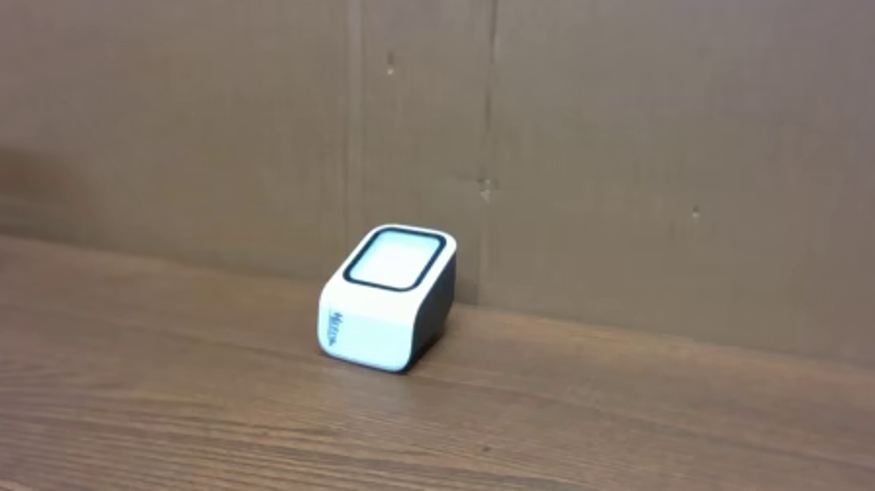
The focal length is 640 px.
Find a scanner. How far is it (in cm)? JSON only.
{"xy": [390, 298], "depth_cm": 52.0}
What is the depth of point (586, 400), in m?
0.499
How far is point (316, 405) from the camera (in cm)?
48.4
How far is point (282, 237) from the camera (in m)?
0.723
